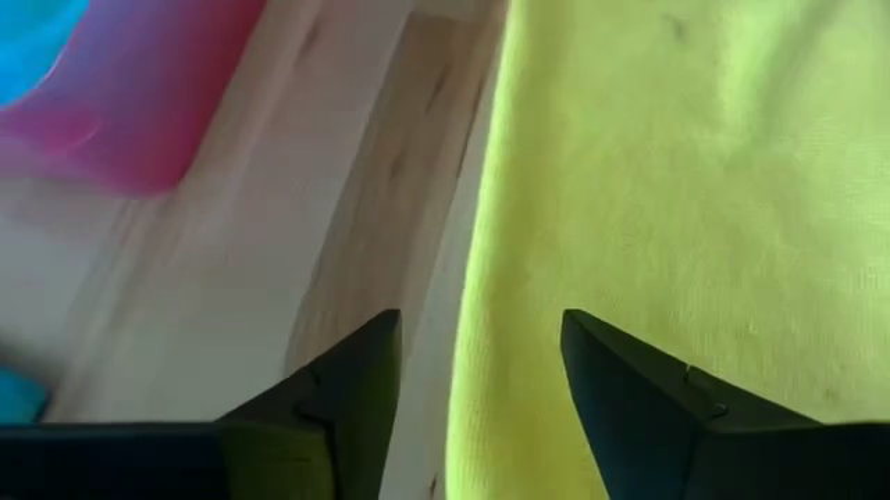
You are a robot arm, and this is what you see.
Question: Moving the soft yellow microfiber cloth near (684, 203) toward the pink tray near (106, 127): is that a move to the left or to the right in this view?
Answer: left

Question: Starting at the soft yellow microfiber cloth near (684, 203) in the picture, would you move down or up to reach the pink tray near (106, 127)?
Answer: up

